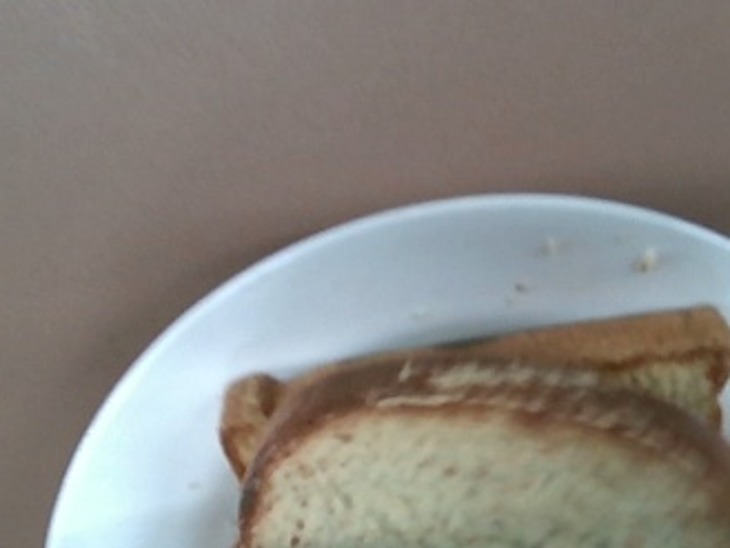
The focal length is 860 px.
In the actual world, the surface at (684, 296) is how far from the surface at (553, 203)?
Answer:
0.040 m.
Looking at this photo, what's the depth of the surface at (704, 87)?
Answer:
0.214 m.
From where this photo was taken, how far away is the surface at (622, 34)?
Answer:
0.211 m.
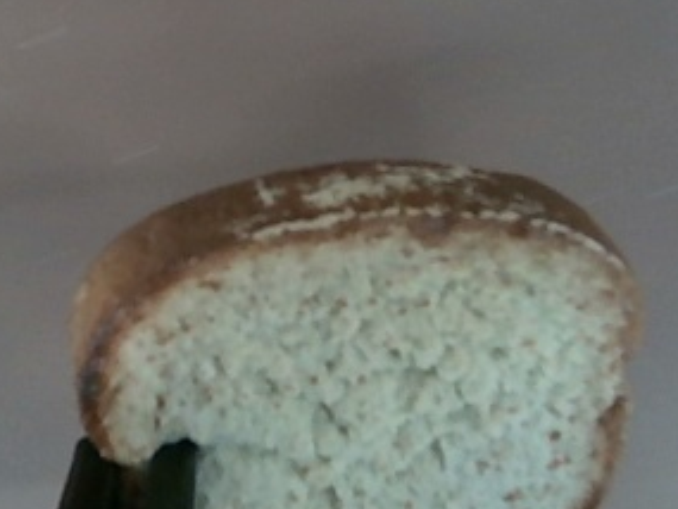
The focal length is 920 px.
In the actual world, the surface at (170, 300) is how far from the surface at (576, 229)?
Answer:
0.068 m.
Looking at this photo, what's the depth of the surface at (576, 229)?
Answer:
0.160 m.
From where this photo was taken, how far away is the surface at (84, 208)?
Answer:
0.304 m.
